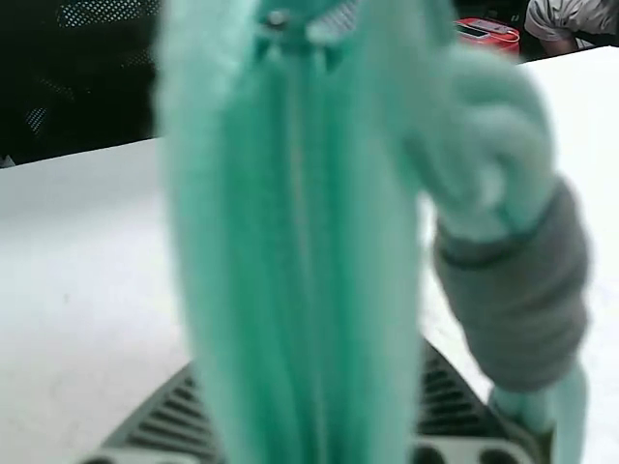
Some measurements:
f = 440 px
Which is the more distant of pixel 604,237 and pixel 62,127?

I'd go with pixel 62,127.

Which is the more distant of pixel 601,214 and pixel 430,298?

I'd go with pixel 601,214.

Which is the more distant of pixel 94,400 and pixel 148,219?

I'd go with pixel 148,219.

How far from the camera would you say pixel 9,322 is? No need to be exact.

Approximately 276mm.

what is distance between pixel 62,127 and pixel 9,322
No need to be exact.

About 276mm, straight-line.

For the log: distance between pixel 601,214 and pixel 94,400? No need to be exact.

Somewhere around 370mm.

